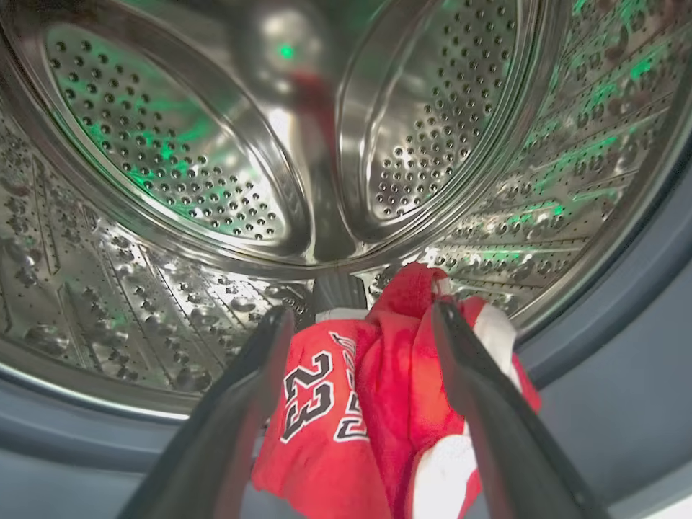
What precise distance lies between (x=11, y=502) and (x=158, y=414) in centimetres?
6.4

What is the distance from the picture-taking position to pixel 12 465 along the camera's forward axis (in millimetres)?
141

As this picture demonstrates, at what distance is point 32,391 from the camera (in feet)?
0.569

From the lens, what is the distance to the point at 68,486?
0.470ft

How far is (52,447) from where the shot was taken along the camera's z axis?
0.155m

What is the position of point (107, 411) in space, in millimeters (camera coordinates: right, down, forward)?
(-122, 78, 180)

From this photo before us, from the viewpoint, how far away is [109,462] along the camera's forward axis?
0.158 meters

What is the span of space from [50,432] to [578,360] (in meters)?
0.227

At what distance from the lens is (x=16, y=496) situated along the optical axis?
13.3cm

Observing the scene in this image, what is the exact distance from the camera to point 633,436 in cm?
9.2

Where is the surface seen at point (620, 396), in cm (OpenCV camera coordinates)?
(8.6, 4.3, 9.9)

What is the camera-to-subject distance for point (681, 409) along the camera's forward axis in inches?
3.30

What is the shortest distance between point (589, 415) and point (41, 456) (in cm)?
22.0
